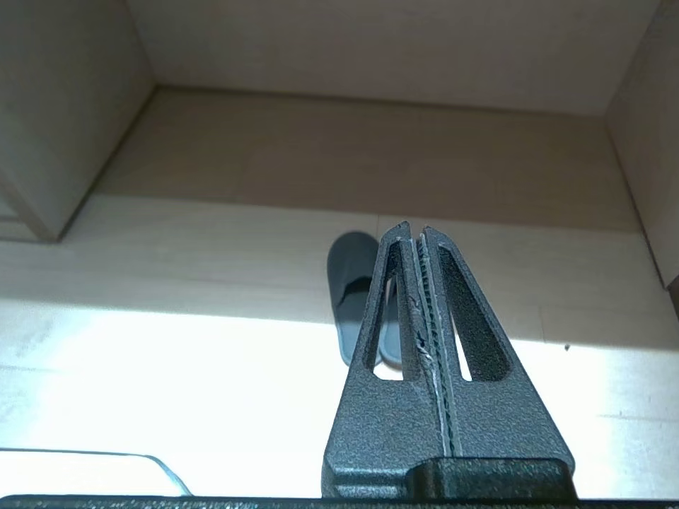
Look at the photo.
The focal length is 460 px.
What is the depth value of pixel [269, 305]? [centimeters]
roughly 83.2 centimeters
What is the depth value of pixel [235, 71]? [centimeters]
roughly 115.8 centimeters
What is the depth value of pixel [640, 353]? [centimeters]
roughly 73.1 centimeters
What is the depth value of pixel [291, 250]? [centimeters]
roughly 90.0 centimeters
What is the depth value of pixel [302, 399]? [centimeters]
roughly 72.8 centimeters
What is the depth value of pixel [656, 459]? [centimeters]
roughly 63.3 centimeters
